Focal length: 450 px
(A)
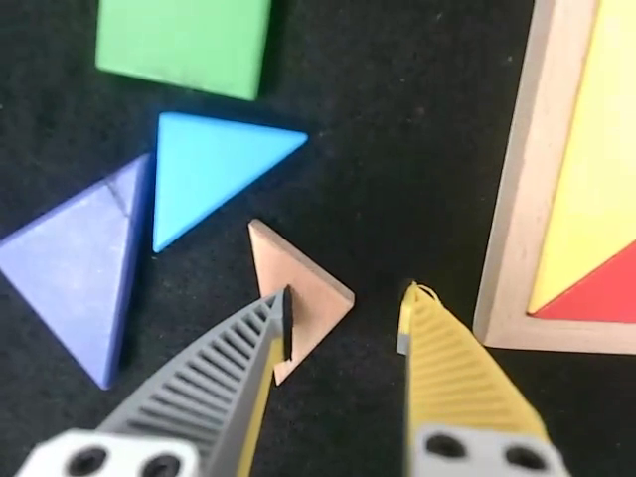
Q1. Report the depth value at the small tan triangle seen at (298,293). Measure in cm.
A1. The camera sees the small tan triangle seen at (298,293) at a depth of 11.9 cm.

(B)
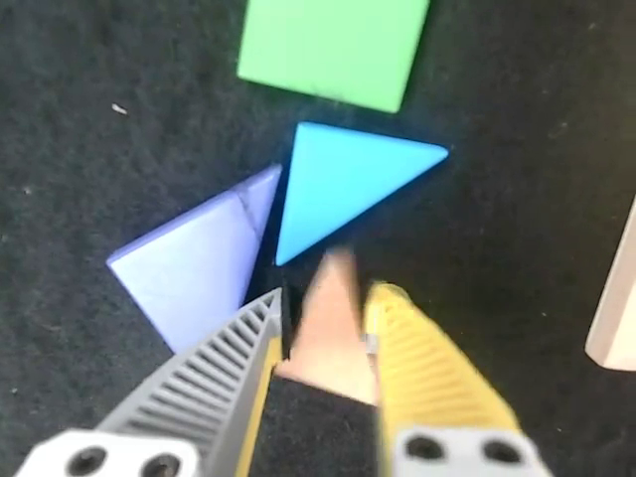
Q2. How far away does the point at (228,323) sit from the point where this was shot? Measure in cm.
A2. Looking through the camera, the point at (228,323) is about 10.5 cm away.

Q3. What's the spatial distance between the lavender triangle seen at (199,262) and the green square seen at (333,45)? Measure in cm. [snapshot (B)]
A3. In the real scene, the lavender triangle seen at (199,262) and the green square seen at (333,45) are separated by 5.6 cm, point to point.

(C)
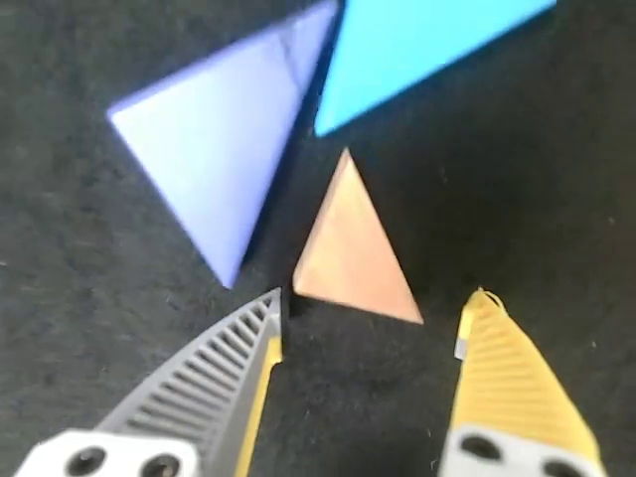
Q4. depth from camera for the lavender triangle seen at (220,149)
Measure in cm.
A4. Along the camera's viewing axis, the lavender triangle seen at (220,149) is 8.8 cm out.

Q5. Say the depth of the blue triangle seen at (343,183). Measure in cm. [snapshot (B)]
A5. The z-distance from the camera to the blue triangle seen at (343,183) is 10.0 cm.

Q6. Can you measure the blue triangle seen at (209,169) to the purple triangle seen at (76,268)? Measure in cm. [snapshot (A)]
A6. The real-world distance between the blue triangle seen at (209,169) and the purple triangle seen at (76,268) is approximately 4.1 cm.

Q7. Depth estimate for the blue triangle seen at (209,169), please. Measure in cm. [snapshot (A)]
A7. Seen from the camera, the blue triangle seen at (209,169) lies at a depth of 10.4 cm.

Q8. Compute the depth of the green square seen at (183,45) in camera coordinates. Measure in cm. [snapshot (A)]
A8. The distance between the camera and the green square seen at (183,45) comes out to 9.7 cm.

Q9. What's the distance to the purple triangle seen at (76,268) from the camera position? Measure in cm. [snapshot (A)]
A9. The z-distance from the camera to the purple triangle seen at (76,268) is 11.0 cm.

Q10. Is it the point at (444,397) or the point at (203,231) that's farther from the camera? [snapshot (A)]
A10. Depth comparison of the point at (444,397) and the point at (203,231): the farther is the point at (203,231).

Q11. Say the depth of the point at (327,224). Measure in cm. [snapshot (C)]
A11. The distance from the camera to the point at (327,224) is 10.3 cm.

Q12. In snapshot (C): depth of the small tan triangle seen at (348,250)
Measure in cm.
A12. As far as I can tell, the small tan triangle seen at (348,250) is 10.7 cm from the camera.

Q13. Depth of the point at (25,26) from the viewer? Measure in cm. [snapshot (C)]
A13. Relative to the camera, the point at (25,26) sits at a depth of 8.5 cm.

